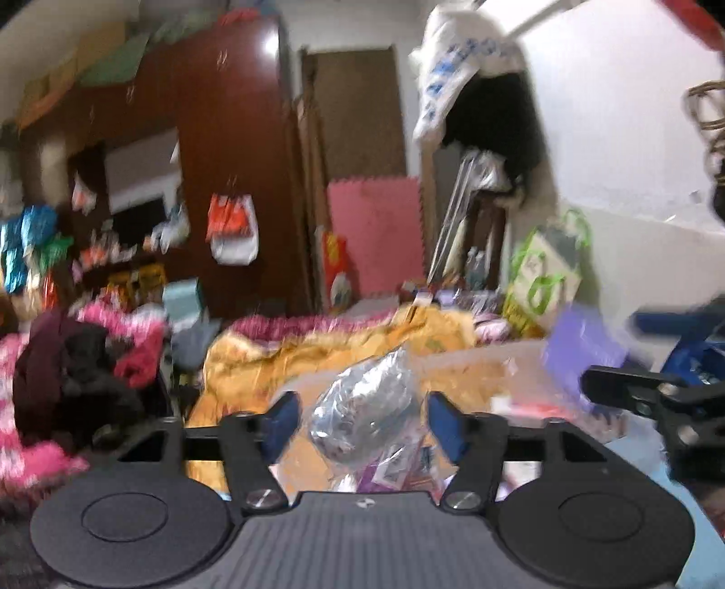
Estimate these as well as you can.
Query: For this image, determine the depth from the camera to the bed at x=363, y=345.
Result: 41.8 in
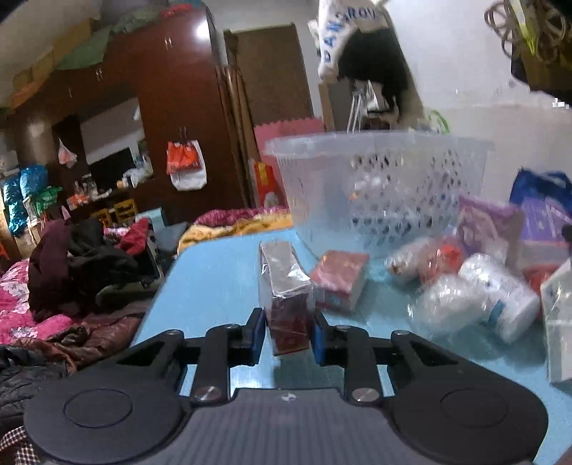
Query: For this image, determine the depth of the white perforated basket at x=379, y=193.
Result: 9.5 in
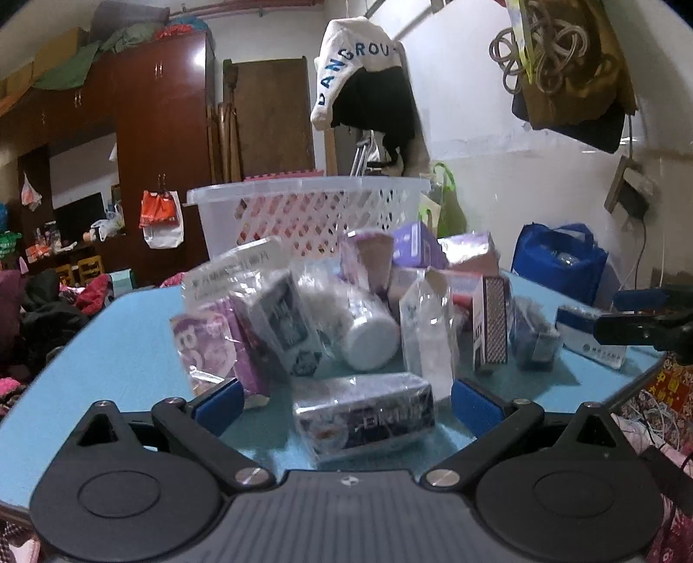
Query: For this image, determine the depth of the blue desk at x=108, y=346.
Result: 9.9 in
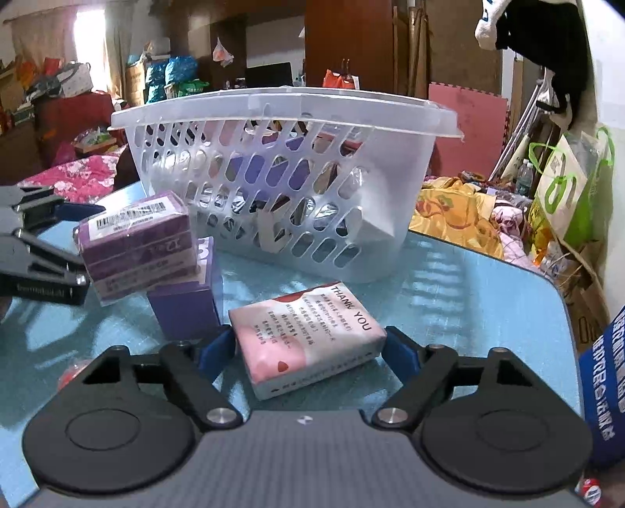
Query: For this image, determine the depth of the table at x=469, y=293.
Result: 8.0 in
